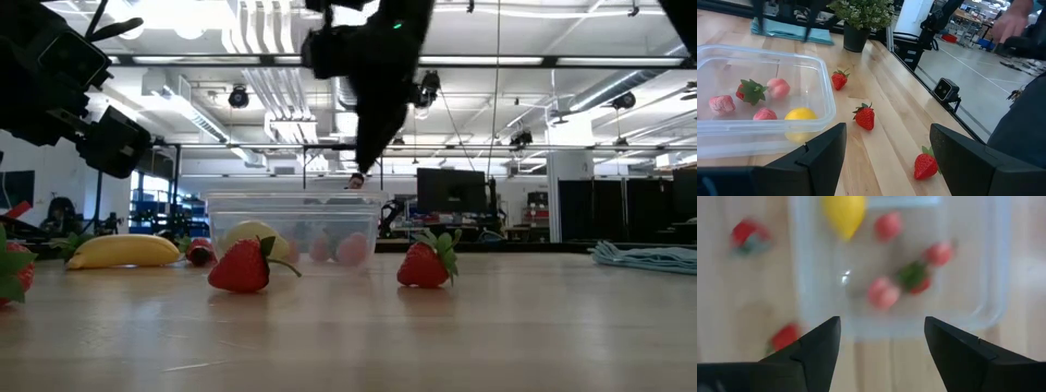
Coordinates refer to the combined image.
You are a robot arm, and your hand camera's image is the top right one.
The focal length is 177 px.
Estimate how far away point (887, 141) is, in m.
0.29
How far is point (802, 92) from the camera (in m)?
0.32
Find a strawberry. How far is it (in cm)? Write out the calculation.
Pixel: (750, 90)
Edge pixels: (747, 101), (756, 83)
Size in pixels = √((756 − 747)² + (101 − 83)²) = 20 px
Physical size ≈ 3.1 cm
Depth = focal length × physical size / size in pixels = 177 × 3.1 / 20 = 27.4 cm
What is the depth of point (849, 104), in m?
0.34
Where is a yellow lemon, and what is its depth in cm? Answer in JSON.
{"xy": [801, 114], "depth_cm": 22.5}
